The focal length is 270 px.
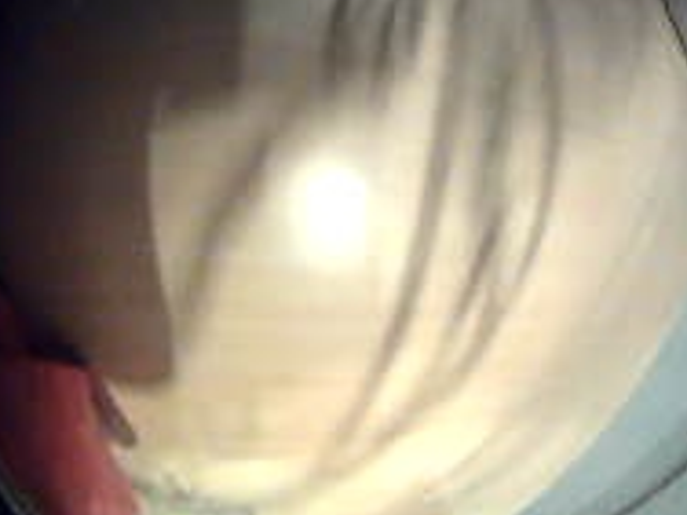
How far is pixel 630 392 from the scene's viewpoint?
115 millimetres

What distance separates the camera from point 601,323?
6.7 centimetres

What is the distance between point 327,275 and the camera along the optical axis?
0.047m

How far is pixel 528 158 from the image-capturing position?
4.1 centimetres

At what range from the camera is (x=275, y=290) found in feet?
0.156

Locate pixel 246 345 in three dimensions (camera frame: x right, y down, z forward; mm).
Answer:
(-19, 16, 52)

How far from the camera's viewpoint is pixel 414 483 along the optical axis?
0.094 meters

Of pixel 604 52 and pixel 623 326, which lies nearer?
pixel 604 52

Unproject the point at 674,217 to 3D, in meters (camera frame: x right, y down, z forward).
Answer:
(0.120, -0.012, 0.052)

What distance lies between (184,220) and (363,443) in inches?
2.84

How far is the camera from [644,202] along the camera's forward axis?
0.156 feet

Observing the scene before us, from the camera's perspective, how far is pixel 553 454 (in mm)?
125

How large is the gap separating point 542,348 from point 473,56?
0.079m

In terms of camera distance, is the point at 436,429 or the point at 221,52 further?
the point at 436,429

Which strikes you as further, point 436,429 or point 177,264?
point 436,429

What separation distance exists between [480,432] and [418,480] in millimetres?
36

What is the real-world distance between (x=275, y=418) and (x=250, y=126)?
0.203ft

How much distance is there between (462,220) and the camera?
0.045 m

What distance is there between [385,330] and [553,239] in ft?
0.140

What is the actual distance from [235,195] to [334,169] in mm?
15

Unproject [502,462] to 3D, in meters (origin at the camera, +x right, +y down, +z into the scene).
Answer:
(0.070, 0.106, 0.103)
